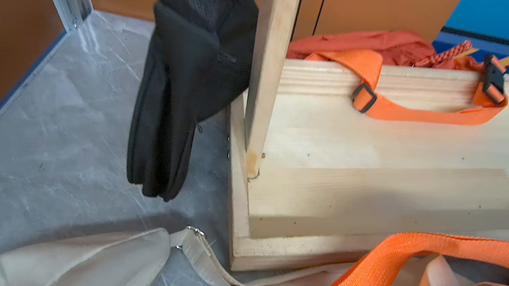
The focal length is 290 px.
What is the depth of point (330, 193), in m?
0.342
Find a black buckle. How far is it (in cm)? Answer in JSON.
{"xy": [494, 74], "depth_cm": 41.5}
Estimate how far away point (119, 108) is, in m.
0.378
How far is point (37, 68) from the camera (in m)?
0.397
